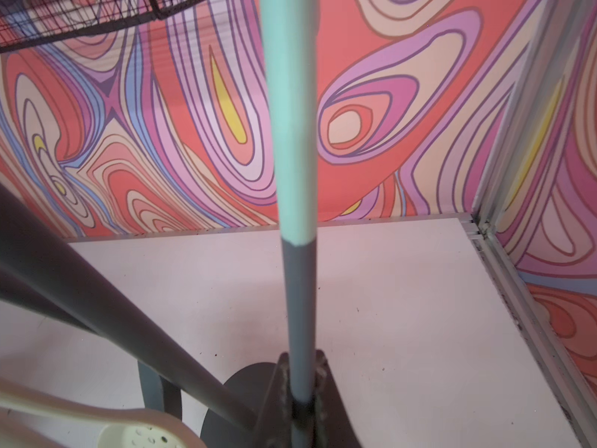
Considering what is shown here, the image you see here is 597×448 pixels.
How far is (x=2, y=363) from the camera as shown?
438 millimetres

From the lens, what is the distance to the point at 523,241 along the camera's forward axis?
422 millimetres

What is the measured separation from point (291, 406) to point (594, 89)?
451mm

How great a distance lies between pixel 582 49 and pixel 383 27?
23.7 centimetres

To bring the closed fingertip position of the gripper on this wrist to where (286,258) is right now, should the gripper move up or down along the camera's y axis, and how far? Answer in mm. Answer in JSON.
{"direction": "up", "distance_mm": 42}

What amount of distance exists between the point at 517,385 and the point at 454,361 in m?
0.065

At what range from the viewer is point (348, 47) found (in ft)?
1.229

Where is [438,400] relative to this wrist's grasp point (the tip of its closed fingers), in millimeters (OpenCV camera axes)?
(167, 146, 204)

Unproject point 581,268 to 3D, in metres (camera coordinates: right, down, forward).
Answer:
(0.360, 0.053, 0.317)

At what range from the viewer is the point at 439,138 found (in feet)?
1.428

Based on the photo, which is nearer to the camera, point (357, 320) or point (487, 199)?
point (357, 320)

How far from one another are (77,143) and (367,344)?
0.671m

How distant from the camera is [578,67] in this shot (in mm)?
307

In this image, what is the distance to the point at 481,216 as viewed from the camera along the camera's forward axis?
49.3 centimetres

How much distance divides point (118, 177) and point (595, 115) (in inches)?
31.78

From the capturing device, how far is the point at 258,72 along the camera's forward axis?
412mm

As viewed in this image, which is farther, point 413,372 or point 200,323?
point 200,323

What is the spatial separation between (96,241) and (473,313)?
33.76 inches

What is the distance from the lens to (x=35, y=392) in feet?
0.361

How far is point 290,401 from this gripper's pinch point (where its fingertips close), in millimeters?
25

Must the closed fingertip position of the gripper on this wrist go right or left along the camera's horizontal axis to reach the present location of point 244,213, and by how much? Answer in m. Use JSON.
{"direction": "left", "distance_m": 0.130}

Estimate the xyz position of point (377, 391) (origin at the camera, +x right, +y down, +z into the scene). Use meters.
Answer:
(0.099, 0.197, 0.315)

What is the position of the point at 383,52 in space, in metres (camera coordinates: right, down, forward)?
(0.126, -0.238, 0.372)

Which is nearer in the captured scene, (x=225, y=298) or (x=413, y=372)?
(x=413, y=372)

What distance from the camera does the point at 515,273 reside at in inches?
17.02
